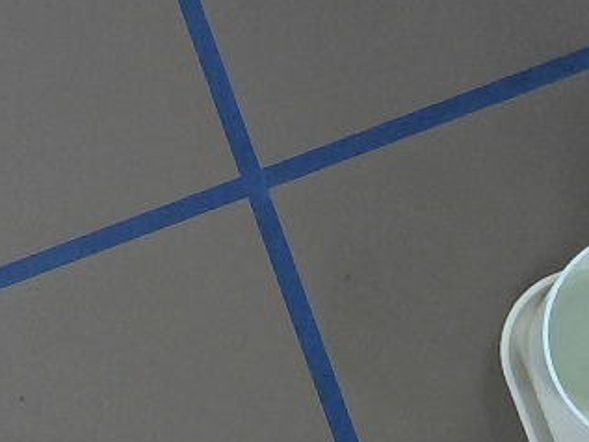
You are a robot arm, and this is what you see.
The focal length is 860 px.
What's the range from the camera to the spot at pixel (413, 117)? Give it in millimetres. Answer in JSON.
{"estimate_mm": 397}

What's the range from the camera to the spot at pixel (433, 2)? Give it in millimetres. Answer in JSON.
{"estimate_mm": 405}

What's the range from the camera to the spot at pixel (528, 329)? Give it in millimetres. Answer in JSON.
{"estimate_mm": 374}

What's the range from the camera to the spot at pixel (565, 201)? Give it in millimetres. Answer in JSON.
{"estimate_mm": 385}

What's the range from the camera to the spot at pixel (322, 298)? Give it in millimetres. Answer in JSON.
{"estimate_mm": 386}

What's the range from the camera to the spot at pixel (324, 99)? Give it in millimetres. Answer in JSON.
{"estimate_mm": 401}

